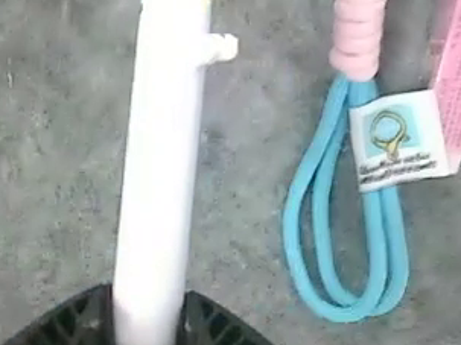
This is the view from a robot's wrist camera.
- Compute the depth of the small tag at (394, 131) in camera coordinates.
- ~0.222 metres
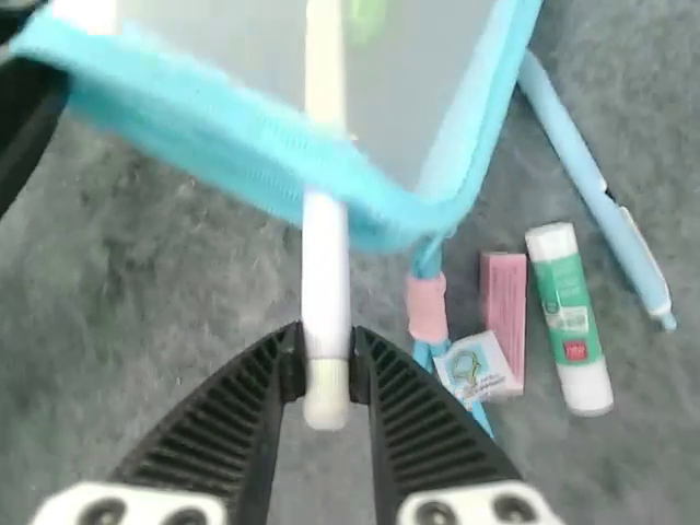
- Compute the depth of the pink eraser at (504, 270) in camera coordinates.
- ~0.207 metres
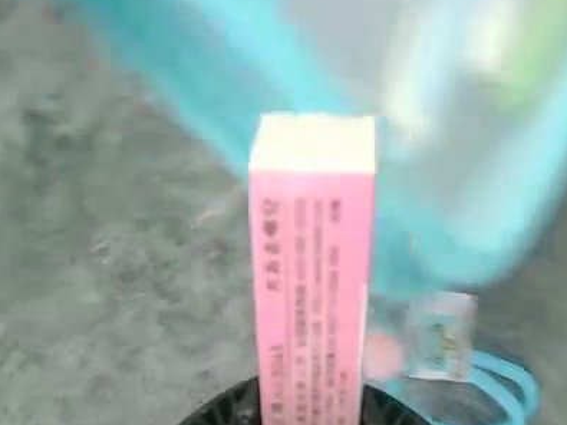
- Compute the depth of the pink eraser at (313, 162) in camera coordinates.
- ~0.081 metres
